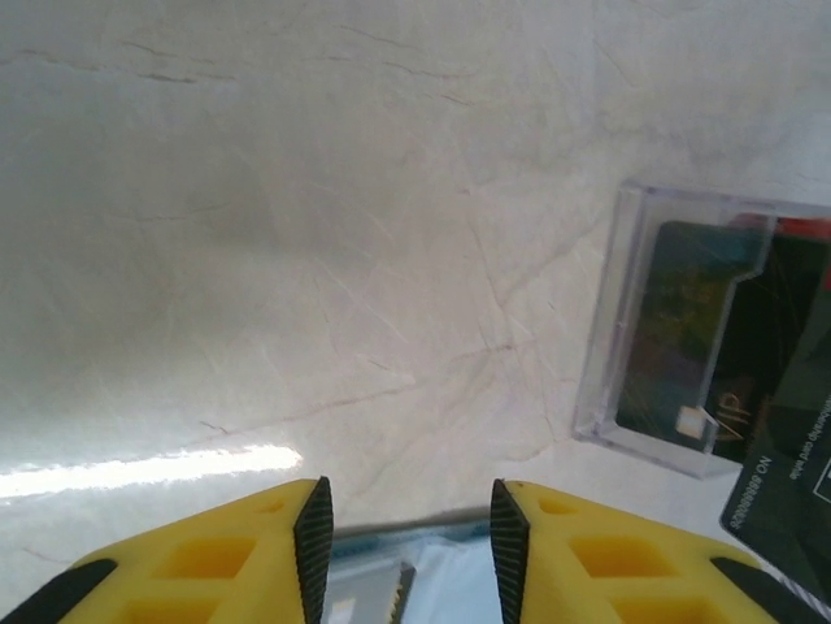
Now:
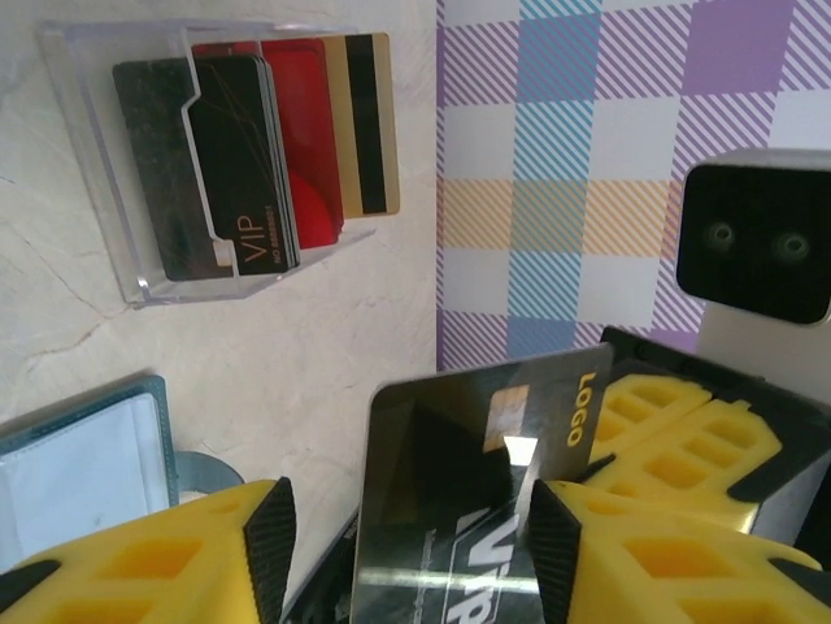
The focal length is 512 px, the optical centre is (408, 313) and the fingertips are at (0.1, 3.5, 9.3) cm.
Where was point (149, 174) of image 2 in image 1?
[652, 326]
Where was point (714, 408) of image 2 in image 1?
out of view
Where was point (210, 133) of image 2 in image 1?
[745, 309]
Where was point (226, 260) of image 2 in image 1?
[690, 430]
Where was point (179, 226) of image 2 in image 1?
[655, 381]
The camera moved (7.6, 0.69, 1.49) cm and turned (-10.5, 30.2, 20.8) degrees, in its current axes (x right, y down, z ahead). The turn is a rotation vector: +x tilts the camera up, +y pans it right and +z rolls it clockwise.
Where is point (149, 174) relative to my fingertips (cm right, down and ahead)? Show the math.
Match in image 1: (652, 326)
Lens distortion: small
Corrected for the turn = (652, 326) rotated by (10.5, -30.2, -20.8) degrees = (345, 200)
Shift in x = 345 − 149 = 196 px
Pixels from centre = 345 − 408 = -63 px
Depth = (focal length × move right − pixels from centre × move ahead) ÷ shift = (512 × 7.6 − (-63) × 1.49) ÷ 196 = (3891.2 − (-93.87)) ÷ 196 = 3985.07 ÷ 196 = 20.3 cm
Right of the camera ≈ -10.4 cm
Down from the camera ≈ -5.6 cm
From the fingertips = (right, down, depth) − fingertips = (-10.4, -5.6, 20.3) − (0.1, 3.5, 9.3) = (-10.5, -9.1, 11.0) cm
Would the fingertips close on that exact spot? no
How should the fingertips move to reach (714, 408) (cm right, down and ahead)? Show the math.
Match in image 1: out of view, so can't triangulate
Depth by eye ≈ 12.8 cm
Right of the camera ≈ 7.8 cm
Down from the camera ≈ 2.4 cm
From the fingertips = (right, down, depth) − fingertips = (7.8, 2.4, 12.8) − (0.1, 3.5, 9.3) = (7.7, -1.1, 3.5) cm
Would the fingertips close on that exact spot? no
